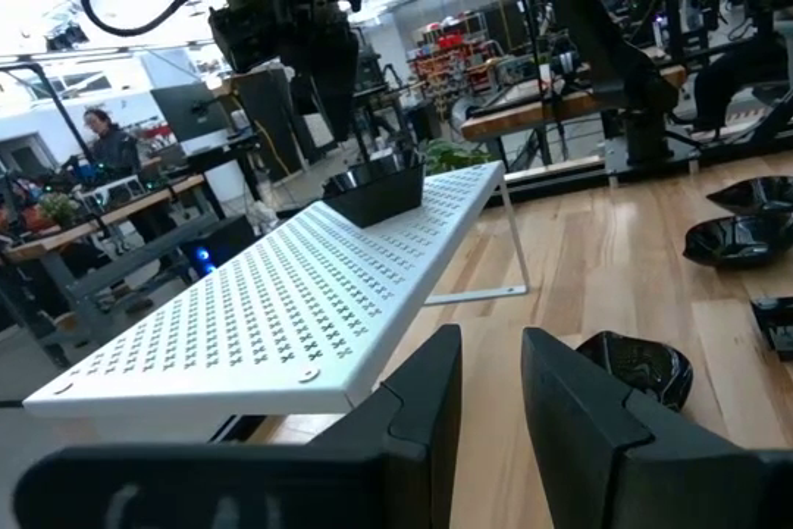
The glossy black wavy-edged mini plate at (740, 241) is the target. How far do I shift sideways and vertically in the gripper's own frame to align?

24.3 cm right, 6.6 cm down.

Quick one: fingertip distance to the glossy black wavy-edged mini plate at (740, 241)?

~39.8 cm.

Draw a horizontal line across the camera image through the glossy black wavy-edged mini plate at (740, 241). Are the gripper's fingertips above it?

No.

